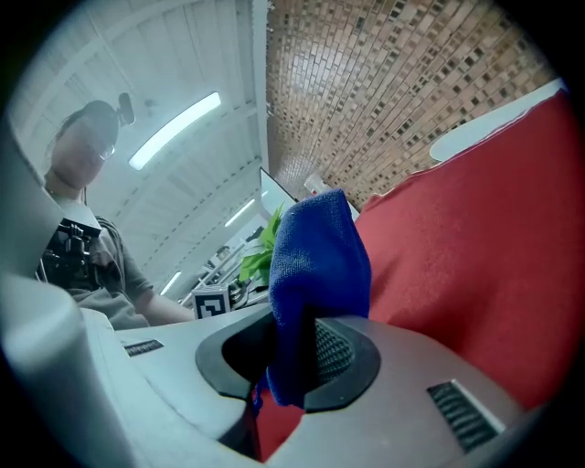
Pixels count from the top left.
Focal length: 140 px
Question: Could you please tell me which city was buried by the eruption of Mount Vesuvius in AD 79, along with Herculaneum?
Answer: Pompeii was buried by that eruption.

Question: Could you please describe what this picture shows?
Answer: A gripper holds a blue cloth beside a large red surface, with a person standing on the left and a green plant in the background under a white ceiling with long lights.

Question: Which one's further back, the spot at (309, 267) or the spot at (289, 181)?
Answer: The spot at (289, 181)

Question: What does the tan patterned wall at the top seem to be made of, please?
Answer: Bricks

